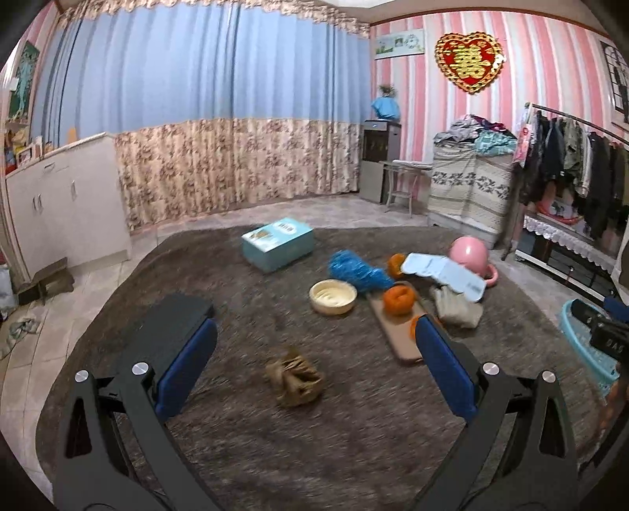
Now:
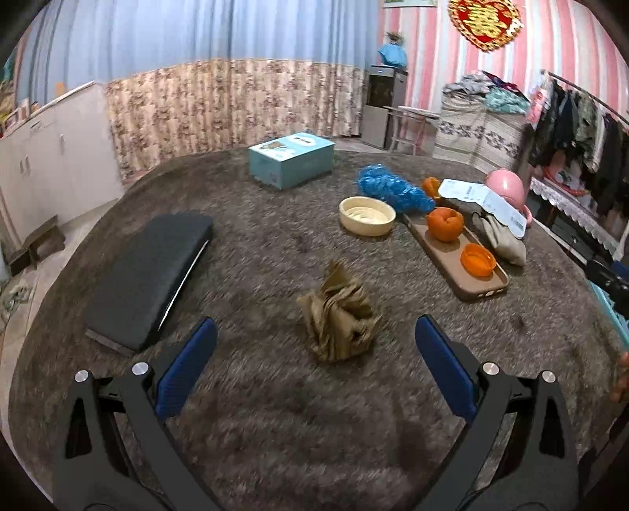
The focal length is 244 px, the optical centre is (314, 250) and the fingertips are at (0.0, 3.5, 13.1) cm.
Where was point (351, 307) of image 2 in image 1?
[297, 373]
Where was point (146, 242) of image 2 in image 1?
[160, 316]
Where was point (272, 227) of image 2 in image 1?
[258, 308]
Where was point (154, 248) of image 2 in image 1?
[167, 322]
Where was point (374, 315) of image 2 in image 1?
[316, 379]
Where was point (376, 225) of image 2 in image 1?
[337, 307]
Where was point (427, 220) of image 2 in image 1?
[383, 297]
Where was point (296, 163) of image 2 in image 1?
[279, 251]
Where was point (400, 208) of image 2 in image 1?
[363, 288]
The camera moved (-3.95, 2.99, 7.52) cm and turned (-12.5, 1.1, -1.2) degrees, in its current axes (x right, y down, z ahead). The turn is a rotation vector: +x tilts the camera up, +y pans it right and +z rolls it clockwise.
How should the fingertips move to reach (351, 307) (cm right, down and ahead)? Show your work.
In image 1: (297, 373)
Lens distortion: small
Corrected for the turn = (297, 373) rotated by (12.5, -1.1, 1.2) degrees = (292, 312)
Disparity in x = 292 - 351 = -59 px
Pixels from centre = 292 - 314 = -22 px
Depth = (focal length * move right - pixels from centre * move ahead) / disparity = (244 * (-3.95) - (-22) * 7.52) / (-59) = (-963.8 - (-165.44)) / (-59) = -798.36 / (-59) = 13.5 cm
Right of the camera = (x - centre x) * depth / focal length = (351 - 314) * 13.5 / 244 = 2.0 cm
Down from the camera = (y - centre y) * depth / focal length = (307 - 250) * 13.5 / 244 = 3.2 cm
Offset = (right, down, depth) - fingertips = (2.0, 3.2, 13.5) - (0.0, 3.5, 13.1) = (2.0, -0.3, 0.4) cm
Would closing now pinch that exact spot? maybe
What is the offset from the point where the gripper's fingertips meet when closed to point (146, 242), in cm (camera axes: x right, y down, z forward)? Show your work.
In image 1: (160, 316)
Lens distortion: too large to triangulate
Depth by eye ≈ 19.7 cm
Right of the camera ≈ -16.5 cm
Down from the camera ≈ -0.8 cm
Offset = (right, down, depth) - fingertips = (-16.5, -0.8, 19.7) - (0.0, 3.5, 13.1) = (-16.5, -4.3, 6.6) cm
Would closing now pinch that exact spot? no
